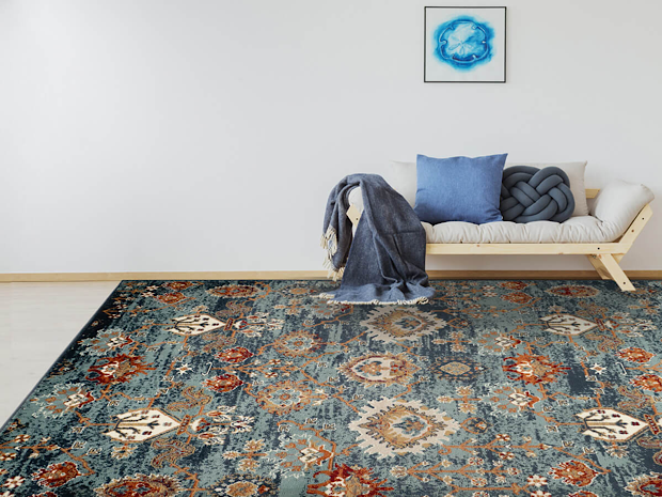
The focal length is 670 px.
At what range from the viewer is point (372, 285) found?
3936mm

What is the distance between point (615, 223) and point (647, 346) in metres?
0.92

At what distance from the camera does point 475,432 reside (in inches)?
102

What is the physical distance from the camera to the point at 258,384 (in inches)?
119

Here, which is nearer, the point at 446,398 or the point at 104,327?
the point at 446,398

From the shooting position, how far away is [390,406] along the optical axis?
2.79 m

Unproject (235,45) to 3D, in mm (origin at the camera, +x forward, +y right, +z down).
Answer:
(4461, -635, -1348)

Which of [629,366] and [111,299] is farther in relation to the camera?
[111,299]

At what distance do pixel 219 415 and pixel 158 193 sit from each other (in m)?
2.30

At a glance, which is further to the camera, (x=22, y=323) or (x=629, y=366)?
(x=22, y=323)

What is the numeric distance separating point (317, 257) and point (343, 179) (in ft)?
2.40

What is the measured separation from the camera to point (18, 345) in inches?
139

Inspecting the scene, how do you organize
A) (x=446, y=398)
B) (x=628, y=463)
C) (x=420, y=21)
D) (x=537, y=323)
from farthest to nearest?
(x=420, y=21) → (x=537, y=323) → (x=446, y=398) → (x=628, y=463)

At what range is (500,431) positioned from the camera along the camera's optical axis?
259 cm

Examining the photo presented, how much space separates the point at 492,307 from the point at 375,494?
2003mm

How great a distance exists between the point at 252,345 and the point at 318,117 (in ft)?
5.87

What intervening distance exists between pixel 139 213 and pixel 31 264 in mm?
842

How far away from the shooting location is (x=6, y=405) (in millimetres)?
2871

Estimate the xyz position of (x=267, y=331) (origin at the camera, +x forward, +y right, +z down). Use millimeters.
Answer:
(3648, -345, 453)

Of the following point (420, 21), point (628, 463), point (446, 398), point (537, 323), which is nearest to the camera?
point (628, 463)

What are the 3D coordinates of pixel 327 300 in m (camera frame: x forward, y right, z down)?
(4.15, -0.02, 0.32)

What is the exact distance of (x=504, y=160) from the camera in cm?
423

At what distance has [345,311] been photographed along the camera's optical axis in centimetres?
394
